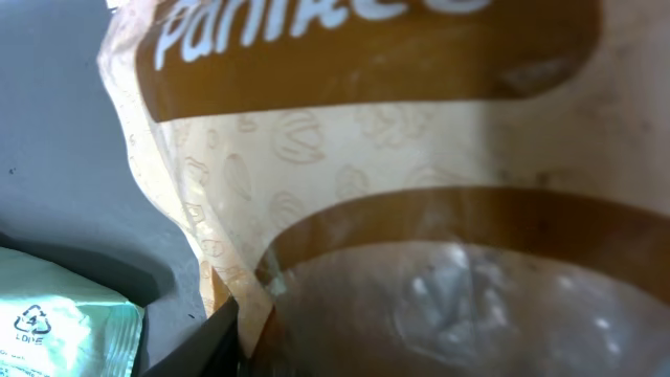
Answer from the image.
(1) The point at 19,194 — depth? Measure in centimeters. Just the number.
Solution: 11.4
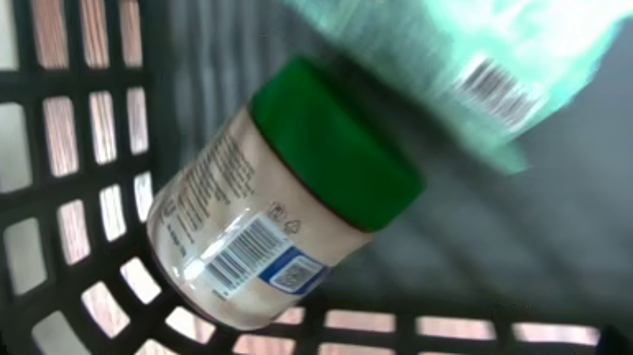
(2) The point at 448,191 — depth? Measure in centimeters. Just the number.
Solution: 22.6
